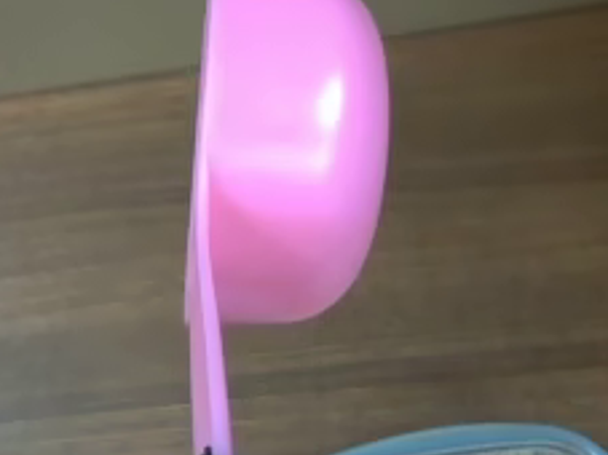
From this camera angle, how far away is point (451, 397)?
493 millimetres

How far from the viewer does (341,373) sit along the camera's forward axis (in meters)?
0.501

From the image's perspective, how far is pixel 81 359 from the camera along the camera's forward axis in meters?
0.507

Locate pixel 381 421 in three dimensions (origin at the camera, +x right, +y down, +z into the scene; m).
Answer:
(0.042, 0.106, 0.487)

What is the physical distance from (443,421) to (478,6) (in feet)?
0.927

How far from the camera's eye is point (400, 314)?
1.692ft

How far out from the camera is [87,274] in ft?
1.749

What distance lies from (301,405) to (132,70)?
260mm

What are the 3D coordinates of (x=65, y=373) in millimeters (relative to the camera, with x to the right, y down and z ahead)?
(-140, 85, 504)

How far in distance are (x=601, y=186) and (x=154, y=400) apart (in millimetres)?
302

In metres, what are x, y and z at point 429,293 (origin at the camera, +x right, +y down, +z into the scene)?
(0.073, 0.038, 0.522)

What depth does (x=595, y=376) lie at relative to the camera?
0.497 m

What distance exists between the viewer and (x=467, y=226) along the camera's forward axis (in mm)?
540

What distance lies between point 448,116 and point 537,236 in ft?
0.326

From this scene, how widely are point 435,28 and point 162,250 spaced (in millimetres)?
247

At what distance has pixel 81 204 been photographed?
55.5 centimetres

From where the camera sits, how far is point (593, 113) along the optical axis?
1.886 ft
